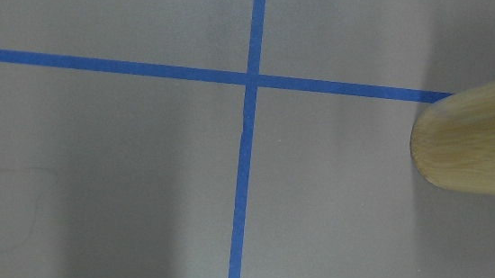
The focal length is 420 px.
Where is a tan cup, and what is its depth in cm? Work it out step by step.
Position in the image: (466, 146)
Edge pixels: (478, 87), (478, 192)
Size in the image = 192 - 87 = 105 px
Physical size ≈ 7.2 cm
Depth = focal length * physical size / size in the image = 420 * 7.2 / 105 = 28.8 cm
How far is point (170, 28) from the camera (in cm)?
34.5
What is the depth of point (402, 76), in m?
0.356
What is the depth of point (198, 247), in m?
0.353
